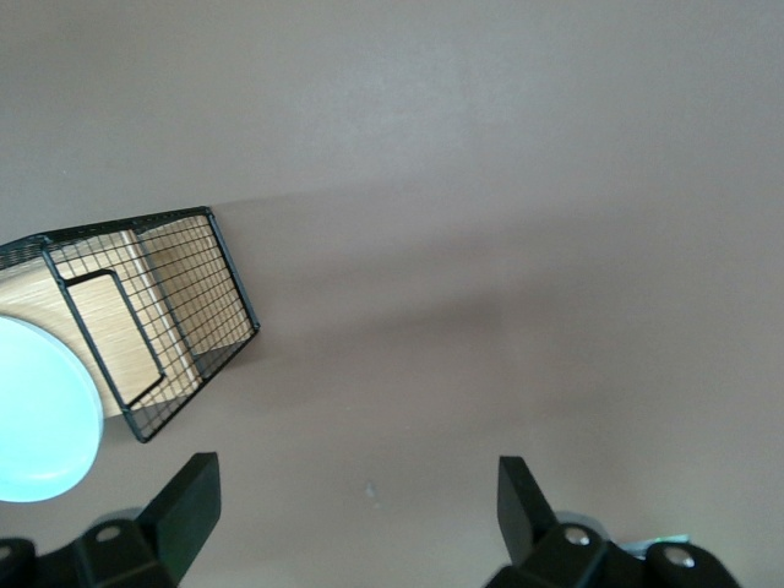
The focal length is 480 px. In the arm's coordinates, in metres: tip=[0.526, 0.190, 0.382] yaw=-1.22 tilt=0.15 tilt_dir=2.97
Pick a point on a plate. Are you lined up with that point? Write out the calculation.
Plate: pixel (50, 401)
Where the gripper would land: (407, 266)
Error right in the image: about -0.315 m
Error up in the image: about -0.093 m
Image right, in the arm's axes = (cos(yaw), sin(yaw)) = (cos(-1.22), sin(-1.22)) = (0.344, -0.939)
Image up, in the arm's axes = (-sin(yaw), cos(yaw)) = (0.939, 0.344)
Move = error right * image right + error up * image up = -0.315 * (0.344, -0.939) + (-0.093) * (0.939, 0.344) = (-0.196, 0.264) m
Goal = tip + move = (0.526, 0.190) + (-0.196, 0.264) = (0.330, 0.454) m
Length of the move = sqrt((-0.196)^2 + 0.264^2) = 0.329 m
Lined up (within 0.02 m)? 0.329 >= 0.02, so no
